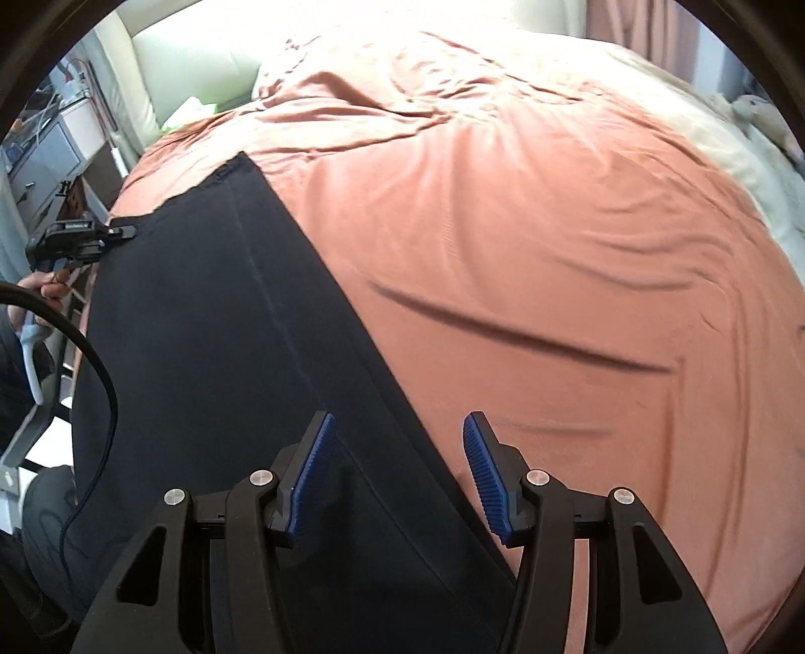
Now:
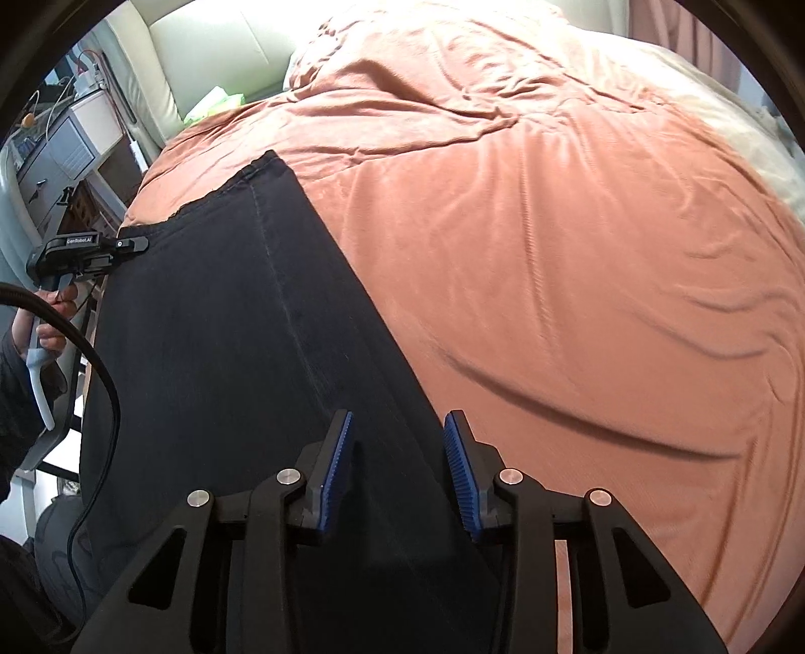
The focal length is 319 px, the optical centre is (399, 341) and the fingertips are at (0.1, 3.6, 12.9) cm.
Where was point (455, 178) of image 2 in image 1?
[391, 166]
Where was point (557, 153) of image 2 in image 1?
[483, 140]
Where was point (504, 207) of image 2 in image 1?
[430, 184]
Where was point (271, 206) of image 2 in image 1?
[243, 195]
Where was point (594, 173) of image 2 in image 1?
[514, 153]
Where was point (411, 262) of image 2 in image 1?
[349, 226]
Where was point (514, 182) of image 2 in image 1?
[441, 165]
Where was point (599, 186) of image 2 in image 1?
[517, 163]
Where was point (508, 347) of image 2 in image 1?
[421, 276]
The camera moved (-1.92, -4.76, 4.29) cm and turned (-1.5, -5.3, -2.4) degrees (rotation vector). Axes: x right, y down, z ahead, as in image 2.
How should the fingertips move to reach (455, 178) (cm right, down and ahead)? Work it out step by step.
Same point in image 1: (391, 166)
Lens distortion: too large to triangulate
Depth by eye ≈ 21.2 cm
Right of the camera ≈ 4.1 cm
Down from the camera ≈ -12.1 cm
Offset = (right, down, depth) − fingertips = (4.1, -12.1, 21.2) − (0.1, 3.6, 12.9) = (4.0, -15.7, 8.3) cm
If I closed now, would that point be between the fingertips? no
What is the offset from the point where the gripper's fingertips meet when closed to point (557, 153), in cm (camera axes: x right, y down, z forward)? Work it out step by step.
Same point in image 1: (483, 140)
Lens distortion: too large to triangulate
Depth by eye ≈ 21.3 cm
Right of the camera ≈ 13.6 cm
Down from the camera ≈ -16.1 cm
Offset = (right, down, depth) − fingertips = (13.6, -16.1, 21.3) − (0.1, 3.6, 12.9) = (13.5, -19.7, 8.4) cm
If I closed now, would that point be between the fingertips? no
